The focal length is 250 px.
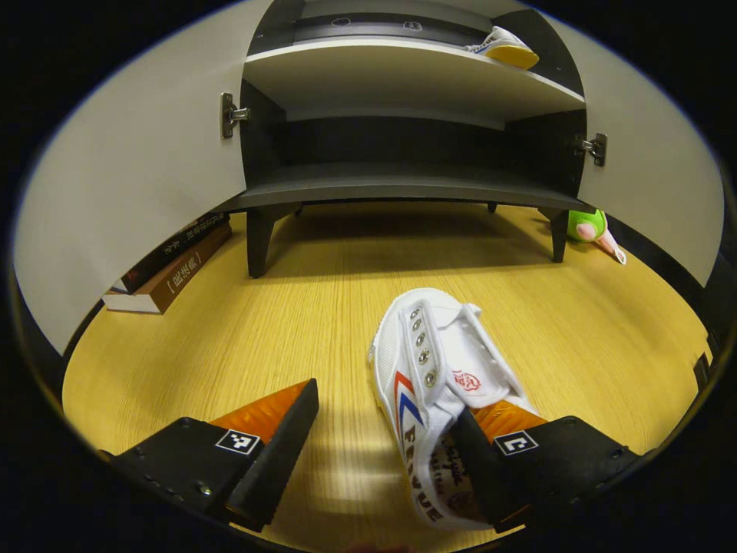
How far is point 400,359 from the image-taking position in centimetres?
13.6

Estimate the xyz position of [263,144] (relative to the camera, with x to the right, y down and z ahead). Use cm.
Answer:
(-14.8, -20.4, 27.0)

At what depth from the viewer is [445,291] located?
257 millimetres

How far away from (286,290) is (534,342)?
0.267 meters

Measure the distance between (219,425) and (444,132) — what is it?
1.807 feet

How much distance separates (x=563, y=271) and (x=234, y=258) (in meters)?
0.495

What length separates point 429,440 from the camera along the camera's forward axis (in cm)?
9.0

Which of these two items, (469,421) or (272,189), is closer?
(469,421)

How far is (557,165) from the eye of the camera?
0.257 metres

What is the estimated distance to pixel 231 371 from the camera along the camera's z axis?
176 mm

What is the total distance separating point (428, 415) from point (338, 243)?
0.305 metres

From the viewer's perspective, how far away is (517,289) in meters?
0.248

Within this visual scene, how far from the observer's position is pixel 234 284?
0.935 ft

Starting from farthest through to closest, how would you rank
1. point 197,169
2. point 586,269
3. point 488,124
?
point 488,124
point 586,269
point 197,169

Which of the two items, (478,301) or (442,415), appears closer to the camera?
(442,415)

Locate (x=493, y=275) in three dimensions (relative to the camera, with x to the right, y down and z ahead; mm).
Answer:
(154, -2, 275)

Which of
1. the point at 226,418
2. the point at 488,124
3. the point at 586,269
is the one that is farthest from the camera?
the point at 488,124

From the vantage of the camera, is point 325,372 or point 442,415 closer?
point 442,415

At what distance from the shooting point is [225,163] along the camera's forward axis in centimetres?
18.1

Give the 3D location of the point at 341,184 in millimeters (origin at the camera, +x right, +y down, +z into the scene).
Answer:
(-27, -100, 222)

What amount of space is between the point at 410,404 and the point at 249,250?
26.3 cm

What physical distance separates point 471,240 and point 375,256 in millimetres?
160

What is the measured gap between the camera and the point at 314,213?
18.98 inches
